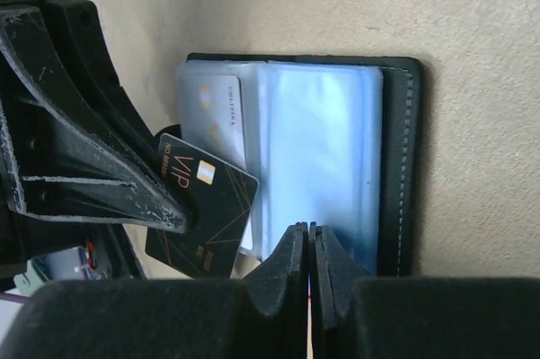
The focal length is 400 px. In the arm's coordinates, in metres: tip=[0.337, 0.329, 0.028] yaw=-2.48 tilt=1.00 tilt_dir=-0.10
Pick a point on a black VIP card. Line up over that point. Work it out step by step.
Black VIP card: at (218, 188)
Spot straight below the gripper: (342, 231)
Gap right in the picture ≈ -0.063 m
Gap up in the picture ≈ 0.010 m
Picture right, in the arm's axes = (cos(yaw), sin(yaw)) = (cos(-2.48), sin(-2.48)) = (-0.789, -0.614)
Picture up, in the arm's axes = (-sin(yaw), cos(yaw)) = (0.614, -0.789)
Move = gap right * picture right + gap up * picture up = -0.063 * (-0.789, -0.614) + 0.010 * (0.614, -0.789) = (0.056, 0.031) m
New position = tip + move = (0.337, 0.329) + (0.056, 0.031) = (0.393, 0.360) m
Distance to move = sqrt(0.056^2 + 0.031^2) = 0.064 m
Already lined up (within 0.02 m)? 0.064 >= 0.02, so no
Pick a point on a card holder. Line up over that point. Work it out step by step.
Card holder: at (400, 69)
Spot straight below the gripper: (342, 231)
Gap right in the picture ≈ 0.033 m
Gap up in the picture ≈ 0.062 m
Picture right, in the arm's axes = (cos(yaw), sin(yaw)) = (cos(-2.48), sin(-2.48)) = (-0.789, -0.614)
Picture up, in the arm's axes = (-sin(yaw), cos(yaw)) = (0.614, -0.789)
Move = gap right * picture right + gap up * picture up = 0.033 * (-0.789, -0.614) + 0.062 * (0.614, -0.789) = (0.012, -0.069) m
New position = tip + move = (0.337, 0.329) + (0.012, -0.069) = (0.349, 0.260) m
Distance to move = sqrt(0.012^2 + (-0.069)^2) = 0.070 m
Already lined up (within 0.02 m)? 0.070 >= 0.02, so no
